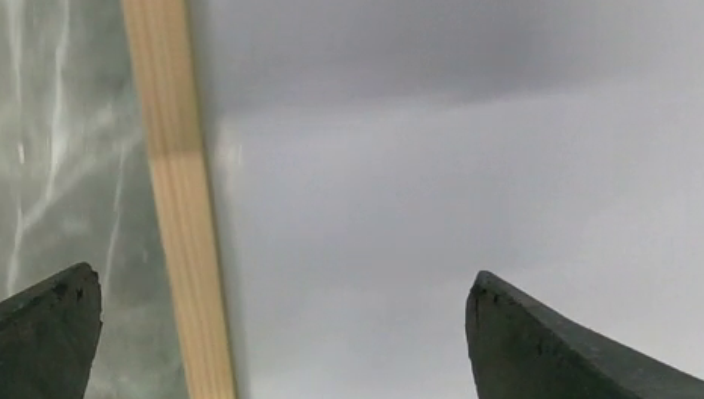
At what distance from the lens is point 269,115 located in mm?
190

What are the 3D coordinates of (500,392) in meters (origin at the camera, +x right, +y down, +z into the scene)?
(0.028, 0.036, 0.125)

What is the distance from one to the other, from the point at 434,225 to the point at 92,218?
0.112 m

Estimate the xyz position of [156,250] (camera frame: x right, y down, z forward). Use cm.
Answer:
(-6.5, 1.7, 21.3)

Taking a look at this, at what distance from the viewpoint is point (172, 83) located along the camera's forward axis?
170mm

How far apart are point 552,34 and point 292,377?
14.7 centimetres

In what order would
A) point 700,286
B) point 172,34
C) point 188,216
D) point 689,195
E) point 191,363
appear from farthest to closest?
point 700,286 > point 689,195 > point 191,363 > point 188,216 > point 172,34

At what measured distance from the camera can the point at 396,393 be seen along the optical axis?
0.260 metres

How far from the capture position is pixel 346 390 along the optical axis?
0.251 metres

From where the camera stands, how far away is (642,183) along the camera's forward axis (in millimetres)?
230

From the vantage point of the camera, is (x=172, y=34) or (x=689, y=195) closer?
(x=172, y=34)

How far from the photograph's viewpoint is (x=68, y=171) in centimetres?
19.5

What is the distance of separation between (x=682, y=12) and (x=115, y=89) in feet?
0.558

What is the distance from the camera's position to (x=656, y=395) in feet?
0.264

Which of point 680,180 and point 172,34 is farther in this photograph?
point 680,180

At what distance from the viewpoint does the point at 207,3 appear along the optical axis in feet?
0.569

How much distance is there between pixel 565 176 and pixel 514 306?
0.116 meters

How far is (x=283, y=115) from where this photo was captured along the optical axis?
19.1cm

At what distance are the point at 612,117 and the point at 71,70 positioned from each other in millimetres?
167

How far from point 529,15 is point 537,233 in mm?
77

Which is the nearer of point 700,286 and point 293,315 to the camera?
point 293,315

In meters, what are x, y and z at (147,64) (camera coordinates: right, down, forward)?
(-0.053, -0.035, 0.166)

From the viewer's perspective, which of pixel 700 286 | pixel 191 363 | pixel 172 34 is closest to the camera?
pixel 172 34
